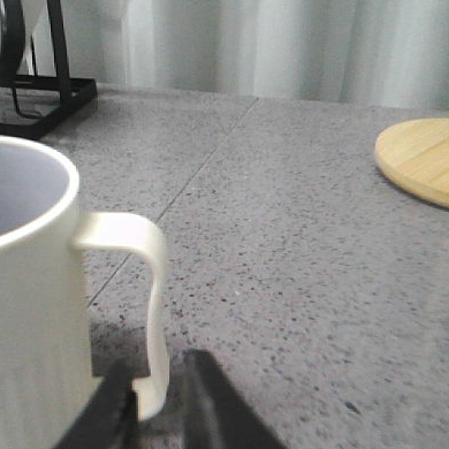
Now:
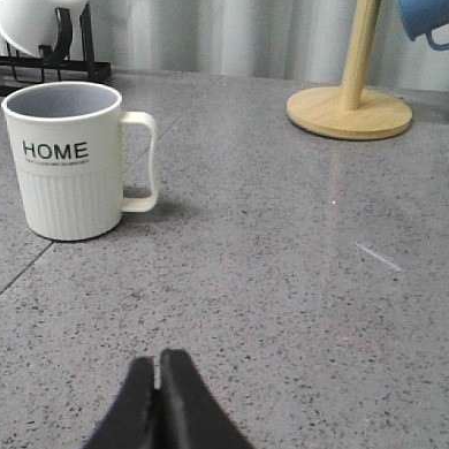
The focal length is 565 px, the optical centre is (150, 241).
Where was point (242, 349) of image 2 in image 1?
out of view
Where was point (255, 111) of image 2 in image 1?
[317, 157]
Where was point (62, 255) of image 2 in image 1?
out of view
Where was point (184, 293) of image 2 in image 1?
out of view
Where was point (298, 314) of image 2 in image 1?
out of view
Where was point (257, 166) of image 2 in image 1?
[348, 274]
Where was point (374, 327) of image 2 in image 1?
out of view
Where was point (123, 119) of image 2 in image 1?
[83, 237]
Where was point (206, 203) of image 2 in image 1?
[266, 375]
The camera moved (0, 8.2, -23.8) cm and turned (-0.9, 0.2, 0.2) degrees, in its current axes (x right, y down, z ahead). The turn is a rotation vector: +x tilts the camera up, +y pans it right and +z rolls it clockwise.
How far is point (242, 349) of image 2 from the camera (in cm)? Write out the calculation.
Match in image 1: out of view, so can't triangulate
Depth by eye ≈ 32.2 cm
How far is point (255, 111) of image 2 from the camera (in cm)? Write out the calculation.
Match in image 1: (317, 157)
Lens distortion: small
With the camera's turn undone = (317, 157) rotated by (0.9, -0.2, -0.2) degrees = (315, 147)
Disparity in x = 315 − 255 = 60 px
Pixels from centre = 315 − 150 = 165 px
Depth = (focal length × move right − pixels from centre × move ahead) ÷ disparity = (565 × 0 − 165 × (-23.8)) ÷ 60 = (0 − (-3927)) ÷ 60 = 3927 ÷ 60 = 65.5 cm
